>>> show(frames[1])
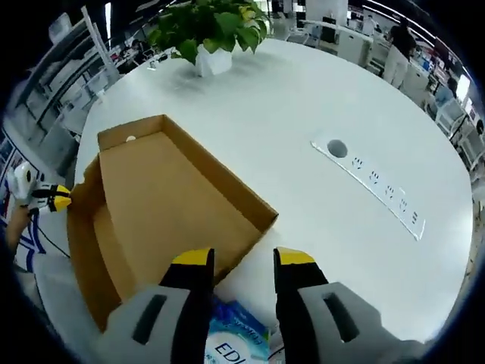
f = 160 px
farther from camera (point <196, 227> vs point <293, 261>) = point <196, 227>
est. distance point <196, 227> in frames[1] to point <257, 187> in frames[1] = 106 millimeters
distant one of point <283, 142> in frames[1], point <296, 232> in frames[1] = point <283, 142> in frames[1]
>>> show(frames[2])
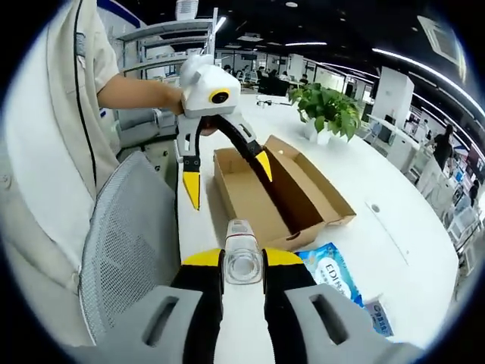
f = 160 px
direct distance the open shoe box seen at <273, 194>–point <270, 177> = 199 millimeters
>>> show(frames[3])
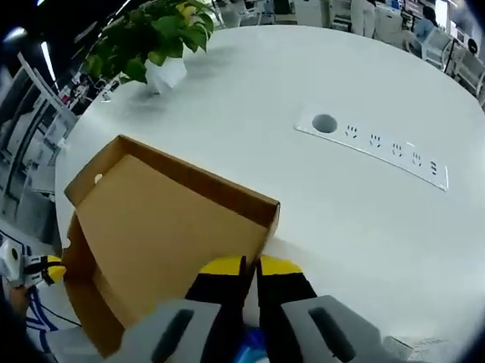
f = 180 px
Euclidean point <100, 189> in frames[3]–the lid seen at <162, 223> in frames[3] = 164 millimeters
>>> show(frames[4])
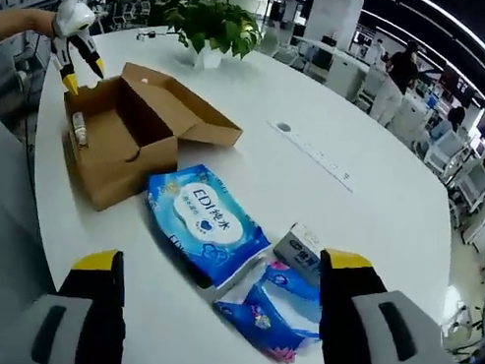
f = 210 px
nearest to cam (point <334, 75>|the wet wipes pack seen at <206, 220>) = the wet wipes pack seen at <206, 220>
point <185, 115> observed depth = 420 millimeters
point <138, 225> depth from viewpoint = 278 millimeters
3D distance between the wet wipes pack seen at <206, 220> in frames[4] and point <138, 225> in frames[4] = 108 millimeters
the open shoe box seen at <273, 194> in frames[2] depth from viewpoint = 430 millimeters
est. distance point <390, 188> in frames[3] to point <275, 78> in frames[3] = 311 millimeters
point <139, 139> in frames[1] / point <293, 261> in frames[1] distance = 330 millimeters
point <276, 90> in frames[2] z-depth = 2860 millimeters
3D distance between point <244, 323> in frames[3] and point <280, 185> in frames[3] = 184 millimeters
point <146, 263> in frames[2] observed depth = 224 millimeters
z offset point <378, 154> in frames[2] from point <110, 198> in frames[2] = 551 millimeters
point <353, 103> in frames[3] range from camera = 250 millimeters
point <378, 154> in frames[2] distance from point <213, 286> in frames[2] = 1155 millimeters
